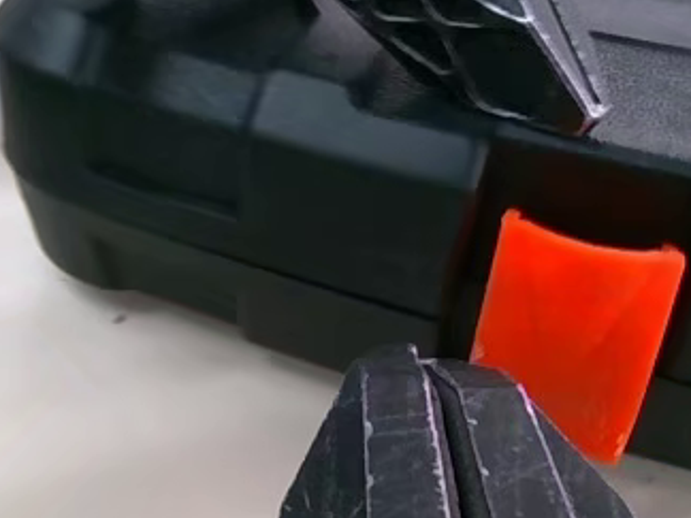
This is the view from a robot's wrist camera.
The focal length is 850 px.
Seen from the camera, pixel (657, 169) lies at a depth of 12 centimetres.
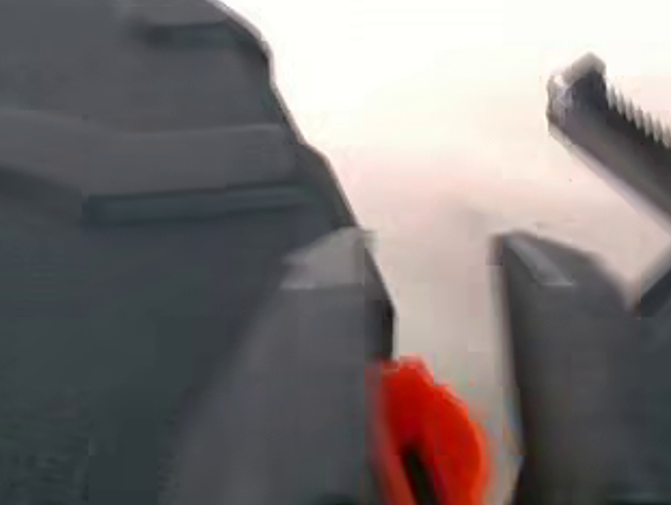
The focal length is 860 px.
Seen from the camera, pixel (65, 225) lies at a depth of 12 centimetres.
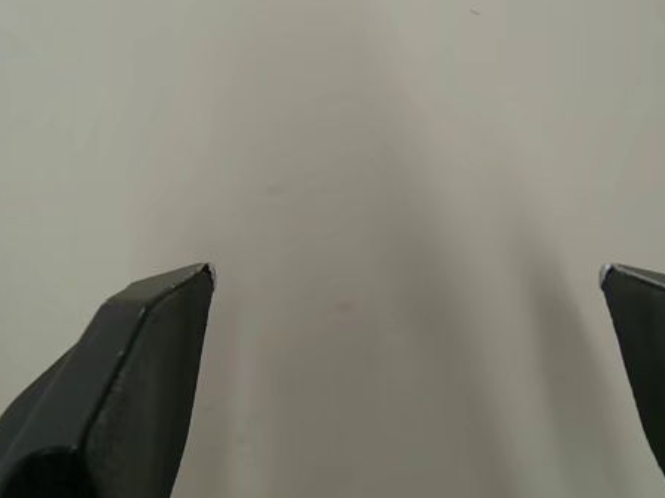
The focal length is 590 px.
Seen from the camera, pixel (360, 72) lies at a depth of 17 centimetres.
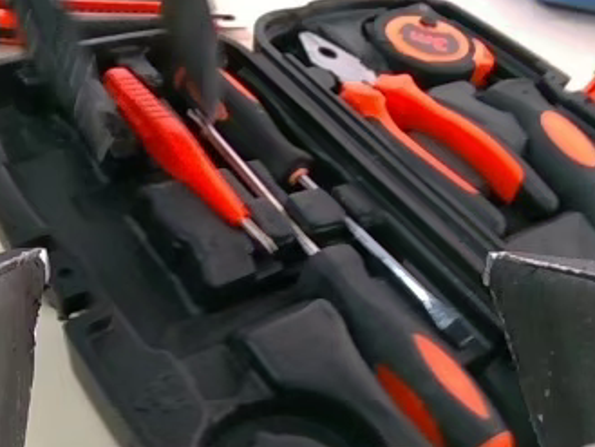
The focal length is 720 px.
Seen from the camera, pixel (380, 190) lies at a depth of 29 centimetres.
